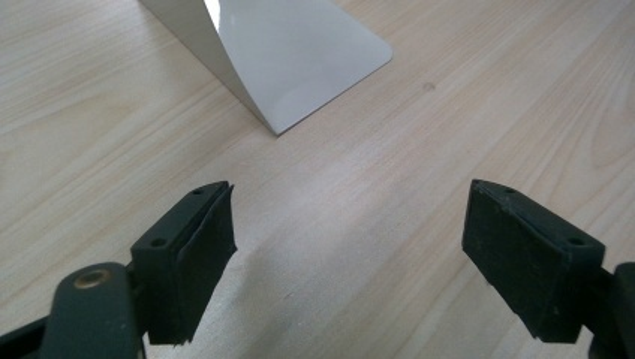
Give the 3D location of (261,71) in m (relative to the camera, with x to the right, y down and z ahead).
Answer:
(-0.029, -0.056, 0.168)

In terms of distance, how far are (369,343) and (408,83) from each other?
0.405ft

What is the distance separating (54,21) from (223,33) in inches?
3.80

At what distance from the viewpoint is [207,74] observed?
0.167 m

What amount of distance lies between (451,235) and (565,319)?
6.6 cm

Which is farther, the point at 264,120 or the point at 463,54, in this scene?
the point at 463,54

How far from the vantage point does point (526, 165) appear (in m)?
0.146

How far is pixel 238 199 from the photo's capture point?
5.32 inches

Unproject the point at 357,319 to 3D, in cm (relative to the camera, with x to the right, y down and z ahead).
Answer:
(1.4, 5.0, 11.5)

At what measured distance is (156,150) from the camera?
5.70 inches

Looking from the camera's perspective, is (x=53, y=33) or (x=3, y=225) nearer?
(x=3, y=225)

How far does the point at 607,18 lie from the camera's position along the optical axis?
0.195 m

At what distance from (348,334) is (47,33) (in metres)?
0.218

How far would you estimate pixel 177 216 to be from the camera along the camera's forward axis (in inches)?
2.93

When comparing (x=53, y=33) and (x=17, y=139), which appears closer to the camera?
(x=17, y=139)

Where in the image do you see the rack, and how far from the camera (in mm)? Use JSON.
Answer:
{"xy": [292, 51], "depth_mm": 174}

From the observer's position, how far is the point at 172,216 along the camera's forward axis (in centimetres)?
7.4

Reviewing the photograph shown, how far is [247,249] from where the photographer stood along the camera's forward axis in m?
0.126
